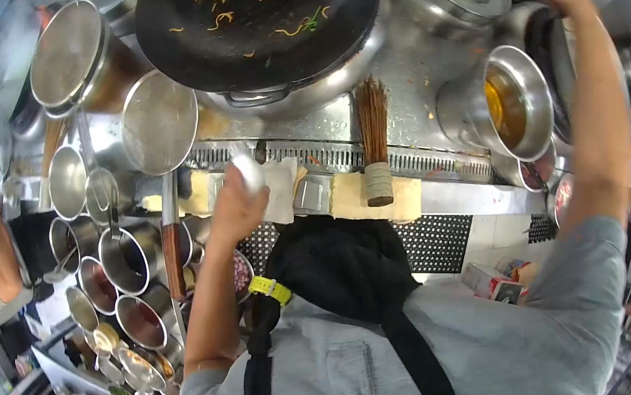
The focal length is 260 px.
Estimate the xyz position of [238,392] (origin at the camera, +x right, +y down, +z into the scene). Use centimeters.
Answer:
(-7.2, 17.7, 18.0)

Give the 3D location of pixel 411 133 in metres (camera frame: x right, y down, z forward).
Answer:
(0.231, -0.154, 0.584)

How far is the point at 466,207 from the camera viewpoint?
57.5 centimetres

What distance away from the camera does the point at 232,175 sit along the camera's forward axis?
1.275 feet

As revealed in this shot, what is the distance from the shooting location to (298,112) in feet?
1.837

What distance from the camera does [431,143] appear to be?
0.588m

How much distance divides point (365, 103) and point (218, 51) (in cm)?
31.6

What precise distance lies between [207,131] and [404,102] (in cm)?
47.2

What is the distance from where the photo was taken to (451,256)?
4.496 ft

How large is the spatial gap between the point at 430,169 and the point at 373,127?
20.7 cm

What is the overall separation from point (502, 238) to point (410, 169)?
4.429ft

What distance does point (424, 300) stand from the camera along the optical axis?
0.243m

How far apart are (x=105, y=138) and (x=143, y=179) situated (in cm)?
18.4

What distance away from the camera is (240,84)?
363 mm

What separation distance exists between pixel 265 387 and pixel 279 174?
15.27 inches

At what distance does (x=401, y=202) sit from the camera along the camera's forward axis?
20.75 inches

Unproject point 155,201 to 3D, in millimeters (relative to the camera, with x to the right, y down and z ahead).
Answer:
(-364, 9, 509)

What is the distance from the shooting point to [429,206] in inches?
21.67
